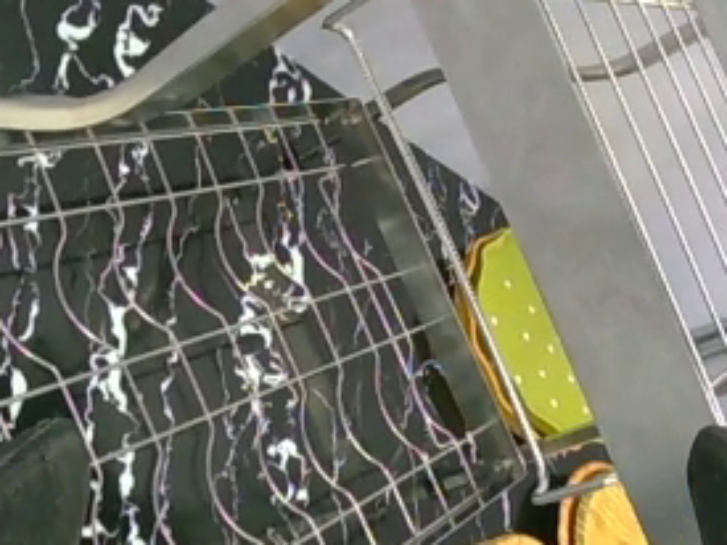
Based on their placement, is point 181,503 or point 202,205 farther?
point 202,205

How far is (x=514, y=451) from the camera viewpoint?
767mm

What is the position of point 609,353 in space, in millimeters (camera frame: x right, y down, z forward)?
(59, 19, 244)

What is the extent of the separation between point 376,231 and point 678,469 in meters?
0.574

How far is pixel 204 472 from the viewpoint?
0.594m

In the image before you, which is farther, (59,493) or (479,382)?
(479,382)

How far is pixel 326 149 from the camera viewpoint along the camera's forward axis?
2.572 ft

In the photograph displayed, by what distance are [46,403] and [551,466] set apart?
1.486 feet

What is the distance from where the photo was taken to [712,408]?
23.3cm

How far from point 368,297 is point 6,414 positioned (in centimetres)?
30.9

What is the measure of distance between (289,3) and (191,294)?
386 mm

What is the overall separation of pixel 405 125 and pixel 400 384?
236mm

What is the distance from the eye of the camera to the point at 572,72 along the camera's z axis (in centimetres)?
24.1

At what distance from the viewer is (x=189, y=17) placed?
0.732 meters

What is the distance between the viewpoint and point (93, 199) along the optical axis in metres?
0.609

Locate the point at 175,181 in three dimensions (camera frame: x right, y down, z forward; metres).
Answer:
(-0.119, -0.058, 0.664)

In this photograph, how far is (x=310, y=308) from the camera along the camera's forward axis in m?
0.711

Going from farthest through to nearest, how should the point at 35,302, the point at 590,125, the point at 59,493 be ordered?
the point at 35,302, the point at 590,125, the point at 59,493

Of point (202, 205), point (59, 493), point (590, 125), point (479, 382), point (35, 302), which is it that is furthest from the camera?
point (479, 382)

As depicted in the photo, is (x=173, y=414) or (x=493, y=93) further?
(x=173, y=414)

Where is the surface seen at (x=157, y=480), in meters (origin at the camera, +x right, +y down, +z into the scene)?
(-0.113, 0.114, 0.569)

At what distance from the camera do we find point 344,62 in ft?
2.644

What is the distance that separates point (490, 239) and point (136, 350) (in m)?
0.370
